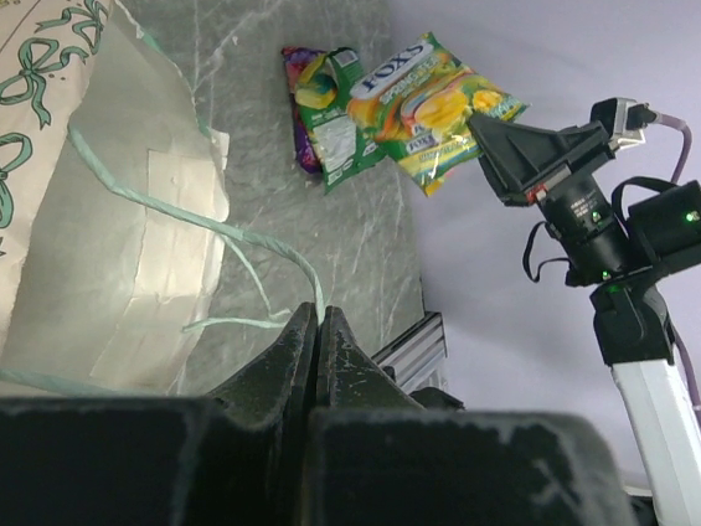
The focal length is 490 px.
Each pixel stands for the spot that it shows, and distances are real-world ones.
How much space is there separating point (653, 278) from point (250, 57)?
0.471 m

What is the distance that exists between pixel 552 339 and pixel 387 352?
28.5 cm

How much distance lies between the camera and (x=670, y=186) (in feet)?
1.487

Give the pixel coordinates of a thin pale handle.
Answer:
(184,209)

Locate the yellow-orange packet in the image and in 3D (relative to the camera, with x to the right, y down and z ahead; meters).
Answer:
(426,97), at (0.071, -0.155, 0.453)

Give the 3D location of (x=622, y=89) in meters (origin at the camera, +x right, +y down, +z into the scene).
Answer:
(0.371, -0.237, 0.659)

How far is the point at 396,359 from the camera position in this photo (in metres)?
0.806

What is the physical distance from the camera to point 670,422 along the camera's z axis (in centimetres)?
45.0

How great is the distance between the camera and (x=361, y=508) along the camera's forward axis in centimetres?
3.0

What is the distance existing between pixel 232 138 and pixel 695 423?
21.11 inches

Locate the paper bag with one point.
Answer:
(35, 140)

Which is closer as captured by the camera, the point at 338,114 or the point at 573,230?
the point at 573,230

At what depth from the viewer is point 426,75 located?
1.540 feet

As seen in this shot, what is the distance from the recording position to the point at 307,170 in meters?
0.612

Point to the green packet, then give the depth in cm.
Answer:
(335, 140), 59.6 cm

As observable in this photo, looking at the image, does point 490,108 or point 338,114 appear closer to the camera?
point 490,108

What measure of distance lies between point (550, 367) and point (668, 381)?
41.2 centimetres

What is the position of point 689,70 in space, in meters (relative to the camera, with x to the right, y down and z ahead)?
(0.430, -0.245, 0.611)

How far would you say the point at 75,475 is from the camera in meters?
0.031

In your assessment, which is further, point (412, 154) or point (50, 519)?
point (412, 154)

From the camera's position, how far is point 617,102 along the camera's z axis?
0.468 m
